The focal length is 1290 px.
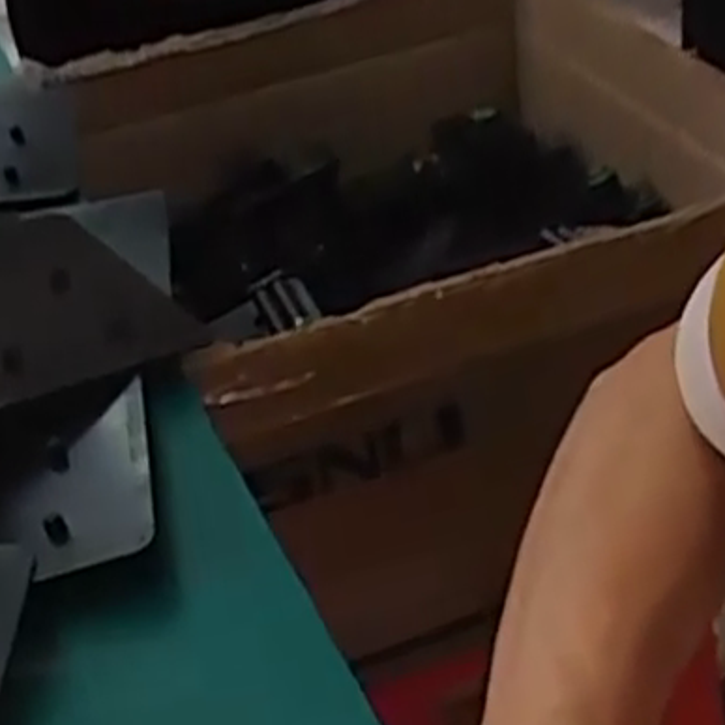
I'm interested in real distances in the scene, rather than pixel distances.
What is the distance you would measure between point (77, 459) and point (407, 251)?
49.6cm

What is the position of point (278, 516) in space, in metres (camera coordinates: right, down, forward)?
(-0.041, 0.075, 0.627)

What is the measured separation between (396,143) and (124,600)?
0.72 meters

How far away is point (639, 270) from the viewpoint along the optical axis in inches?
24.59

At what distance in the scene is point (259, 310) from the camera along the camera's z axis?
81.9 cm

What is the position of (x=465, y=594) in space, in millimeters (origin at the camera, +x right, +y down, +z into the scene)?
(56, 127, 701)

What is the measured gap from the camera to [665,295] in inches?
25.03

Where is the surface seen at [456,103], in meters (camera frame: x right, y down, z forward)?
(0.077, -0.210, 1.070)

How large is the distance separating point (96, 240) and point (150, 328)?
0.08m

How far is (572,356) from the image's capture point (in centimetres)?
63.9

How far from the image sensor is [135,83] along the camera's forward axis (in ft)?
2.94

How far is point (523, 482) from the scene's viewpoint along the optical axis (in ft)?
2.22

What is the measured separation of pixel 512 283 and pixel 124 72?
399 mm

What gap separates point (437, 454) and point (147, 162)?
406mm

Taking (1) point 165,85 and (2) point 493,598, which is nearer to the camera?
(2) point 493,598

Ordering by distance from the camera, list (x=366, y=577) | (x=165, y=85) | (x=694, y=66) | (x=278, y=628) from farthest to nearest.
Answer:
(x=165, y=85)
(x=694, y=66)
(x=366, y=577)
(x=278, y=628)

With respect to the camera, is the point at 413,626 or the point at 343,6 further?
the point at 343,6

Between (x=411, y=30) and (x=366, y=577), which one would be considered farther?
(x=411, y=30)

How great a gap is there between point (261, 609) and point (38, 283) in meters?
0.19

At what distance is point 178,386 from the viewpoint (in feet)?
1.59

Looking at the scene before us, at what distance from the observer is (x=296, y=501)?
626 mm

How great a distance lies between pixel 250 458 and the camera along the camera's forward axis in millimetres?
603

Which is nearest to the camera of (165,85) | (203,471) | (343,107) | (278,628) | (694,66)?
(278,628)
